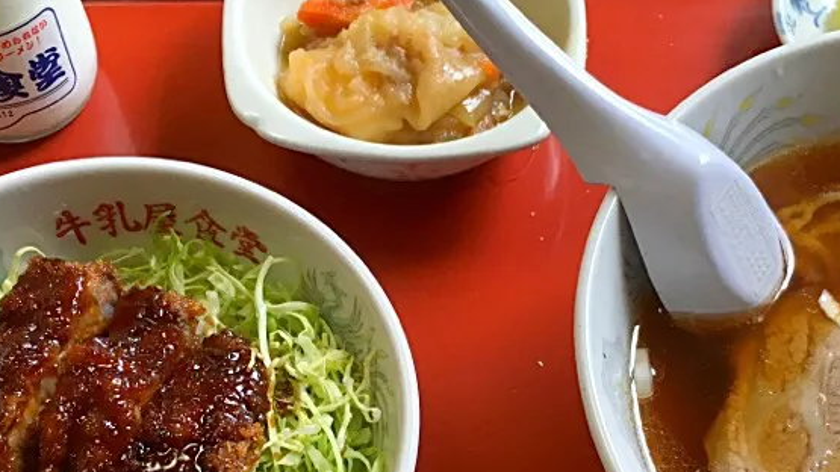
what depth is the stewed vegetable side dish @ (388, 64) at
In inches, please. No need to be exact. 18 inches.
